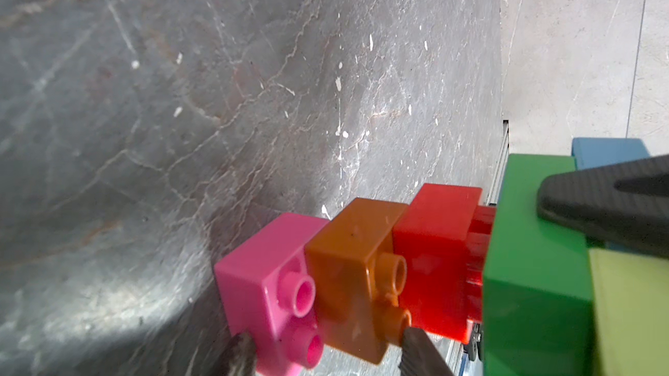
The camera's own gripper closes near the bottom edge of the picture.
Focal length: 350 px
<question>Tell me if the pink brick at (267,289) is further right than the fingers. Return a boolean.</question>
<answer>False</answer>
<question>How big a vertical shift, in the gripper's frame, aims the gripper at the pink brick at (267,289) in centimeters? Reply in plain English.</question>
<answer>Offset is 2.7 cm up.</answer>
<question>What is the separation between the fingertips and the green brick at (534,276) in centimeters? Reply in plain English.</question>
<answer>The green brick at (534,276) is 5.7 cm away.</answer>
